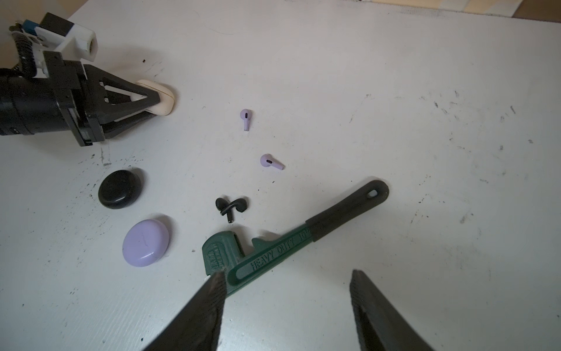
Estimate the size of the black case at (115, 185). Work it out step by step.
Physical size ≈ 4.9 cm
Endpoints: (106, 176), (132, 202)
Size in the image = √((132 - 106)² + (202 - 176)²) = 37 px
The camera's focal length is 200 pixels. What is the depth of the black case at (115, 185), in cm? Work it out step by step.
Depth = focal length · physical size / size in the image = 200 · 4.9 / 37 = 26.5 cm
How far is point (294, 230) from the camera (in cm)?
22.0
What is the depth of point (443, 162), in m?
0.252
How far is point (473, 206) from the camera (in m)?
0.229
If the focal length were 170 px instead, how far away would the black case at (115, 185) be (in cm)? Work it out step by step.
Depth = focal length · physical size / size in the image = 170 · 4.9 / 37 = 22.5 cm
